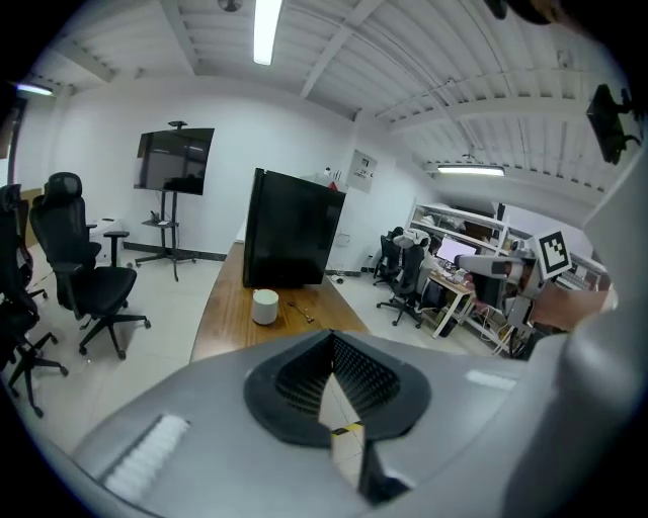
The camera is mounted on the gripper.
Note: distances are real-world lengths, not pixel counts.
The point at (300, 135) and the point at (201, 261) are 7.7 ft apart.
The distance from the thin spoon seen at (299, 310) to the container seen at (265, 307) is 0.6 ft.
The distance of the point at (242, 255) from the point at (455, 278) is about 8.2 ft.
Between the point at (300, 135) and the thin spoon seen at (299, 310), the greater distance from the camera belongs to the point at (300, 135).
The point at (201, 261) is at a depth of 6.3 ft.
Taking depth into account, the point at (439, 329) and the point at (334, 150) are 9.6 ft apart.
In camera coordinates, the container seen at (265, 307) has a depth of 1.4 ft.
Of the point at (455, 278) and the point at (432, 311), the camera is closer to the point at (455, 278).
